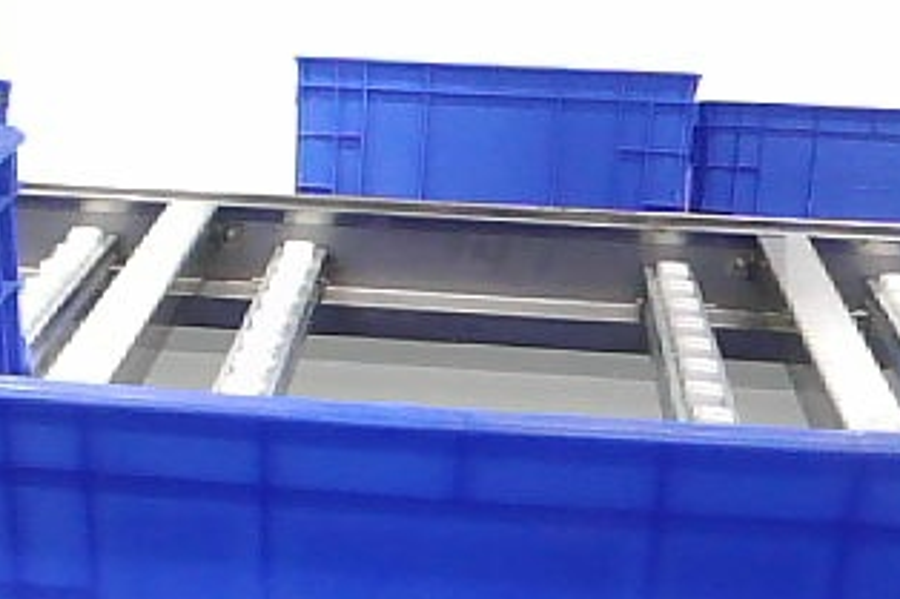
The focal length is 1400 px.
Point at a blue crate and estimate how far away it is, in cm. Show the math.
Pixel: (457, 133)
Endpoints: (299, 125), (689, 143)
Span in the image = √((689 − 299)² + (143 − 125)²) = 390 px
Real span ≈ 38.2 cm
Distance = focal length × real span ÷ span in the image = 1400 × 38.2 ÷ 390 = 137.1 cm
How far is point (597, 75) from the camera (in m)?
1.35
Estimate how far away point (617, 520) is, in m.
0.48
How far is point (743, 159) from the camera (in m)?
1.62
